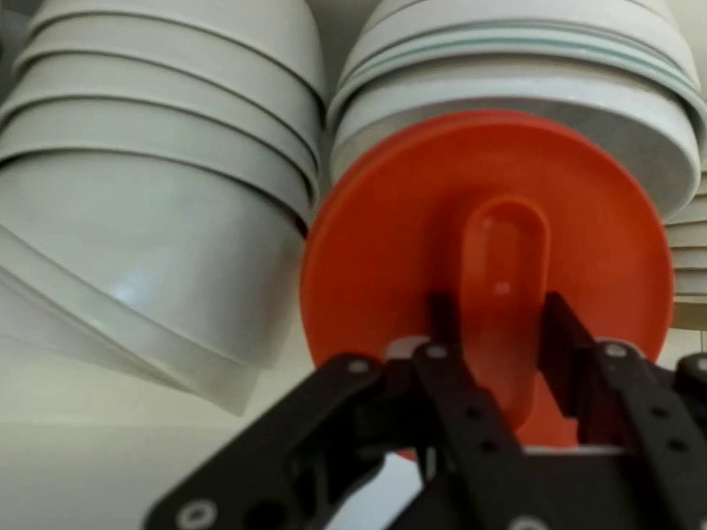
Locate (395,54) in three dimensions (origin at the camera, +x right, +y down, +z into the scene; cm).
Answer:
(1.7, -8.3, 21.2)

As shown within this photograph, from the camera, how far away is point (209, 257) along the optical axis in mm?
208

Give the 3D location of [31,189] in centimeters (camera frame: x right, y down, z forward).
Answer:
(-11.2, -2.6, 20.0)

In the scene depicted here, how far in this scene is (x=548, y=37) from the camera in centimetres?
18.7

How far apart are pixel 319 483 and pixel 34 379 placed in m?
0.281

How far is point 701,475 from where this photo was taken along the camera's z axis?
0.247ft

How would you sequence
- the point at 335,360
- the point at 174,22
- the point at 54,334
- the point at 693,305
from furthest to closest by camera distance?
1. the point at 693,305
2. the point at 174,22
3. the point at 54,334
4. the point at 335,360

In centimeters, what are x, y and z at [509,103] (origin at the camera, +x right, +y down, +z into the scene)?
(6.2, -6.4, 20.8)

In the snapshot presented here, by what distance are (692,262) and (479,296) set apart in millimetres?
208

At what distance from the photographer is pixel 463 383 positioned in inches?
4.20

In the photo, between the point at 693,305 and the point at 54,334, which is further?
the point at 693,305

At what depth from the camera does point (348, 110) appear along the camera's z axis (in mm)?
247

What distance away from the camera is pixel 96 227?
0.633ft

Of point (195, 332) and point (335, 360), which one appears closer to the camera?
point (335, 360)

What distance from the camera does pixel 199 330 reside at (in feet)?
0.660

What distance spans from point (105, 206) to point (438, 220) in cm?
11.7

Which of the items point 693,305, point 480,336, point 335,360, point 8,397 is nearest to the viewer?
point 335,360

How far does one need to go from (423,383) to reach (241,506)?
0.044 metres

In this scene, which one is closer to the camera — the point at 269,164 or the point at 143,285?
the point at 143,285

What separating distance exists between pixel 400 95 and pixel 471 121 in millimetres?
69

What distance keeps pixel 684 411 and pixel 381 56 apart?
6.88 inches

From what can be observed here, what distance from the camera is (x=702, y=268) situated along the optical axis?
289 mm

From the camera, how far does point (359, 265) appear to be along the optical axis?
16.5cm
